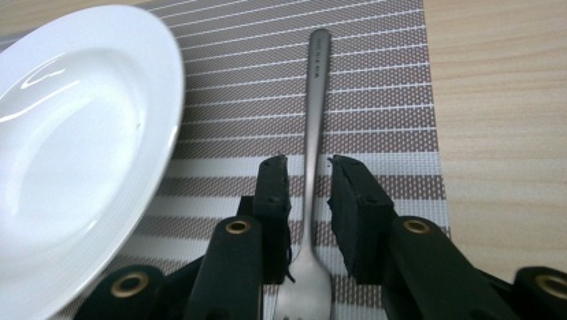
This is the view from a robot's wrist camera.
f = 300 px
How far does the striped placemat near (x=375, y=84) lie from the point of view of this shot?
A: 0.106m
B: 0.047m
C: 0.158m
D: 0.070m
C

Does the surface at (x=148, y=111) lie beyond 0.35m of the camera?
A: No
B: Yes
A

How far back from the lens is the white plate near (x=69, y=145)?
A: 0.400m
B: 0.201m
B

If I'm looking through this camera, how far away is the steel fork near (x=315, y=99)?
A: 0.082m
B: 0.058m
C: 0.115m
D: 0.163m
D

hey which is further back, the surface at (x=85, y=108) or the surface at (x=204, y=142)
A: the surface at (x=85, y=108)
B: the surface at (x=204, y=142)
A

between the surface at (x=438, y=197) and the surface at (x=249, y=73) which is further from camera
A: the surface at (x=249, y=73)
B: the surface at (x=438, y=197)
A

